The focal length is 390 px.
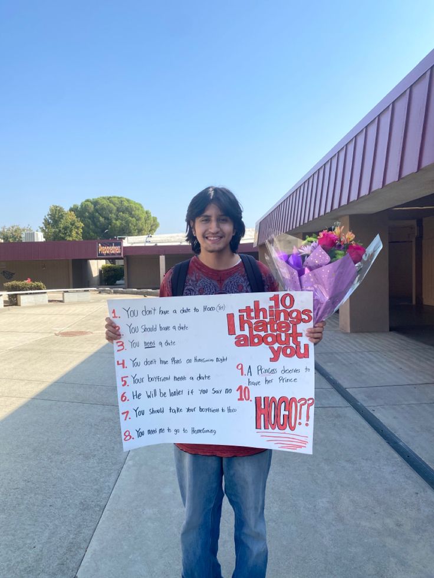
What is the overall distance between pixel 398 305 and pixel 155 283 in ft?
63.7

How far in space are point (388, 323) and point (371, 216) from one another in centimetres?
227

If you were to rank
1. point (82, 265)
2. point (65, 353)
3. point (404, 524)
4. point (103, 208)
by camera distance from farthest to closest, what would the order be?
point (103, 208) > point (82, 265) > point (65, 353) > point (404, 524)

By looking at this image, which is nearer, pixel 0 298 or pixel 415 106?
pixel 415 106

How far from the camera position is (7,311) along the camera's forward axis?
47.2 feet

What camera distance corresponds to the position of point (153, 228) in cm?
6456

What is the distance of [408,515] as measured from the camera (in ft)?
7.91

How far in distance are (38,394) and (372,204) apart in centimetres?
565

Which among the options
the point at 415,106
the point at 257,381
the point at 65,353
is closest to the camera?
the point at 257,381

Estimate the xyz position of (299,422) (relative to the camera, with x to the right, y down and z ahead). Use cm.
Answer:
(36, 59, 172)

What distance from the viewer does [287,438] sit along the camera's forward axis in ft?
5.61

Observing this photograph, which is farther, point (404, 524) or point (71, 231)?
point (71, 231)

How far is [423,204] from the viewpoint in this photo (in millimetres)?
8750

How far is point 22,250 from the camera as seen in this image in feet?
86.1

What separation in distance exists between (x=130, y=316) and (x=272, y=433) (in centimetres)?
82

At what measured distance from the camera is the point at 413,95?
4035 millimetres

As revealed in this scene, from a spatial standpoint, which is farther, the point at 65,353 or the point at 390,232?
the point at 390,232

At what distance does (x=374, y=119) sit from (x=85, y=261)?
97.0 ft

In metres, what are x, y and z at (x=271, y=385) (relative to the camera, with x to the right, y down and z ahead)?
(0.24, 0.43, 1.73)

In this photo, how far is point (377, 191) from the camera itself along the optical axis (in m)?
5.13

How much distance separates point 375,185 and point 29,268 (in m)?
29.2

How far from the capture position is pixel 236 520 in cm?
172

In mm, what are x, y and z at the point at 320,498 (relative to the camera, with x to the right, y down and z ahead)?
(692, 1399, 2605)
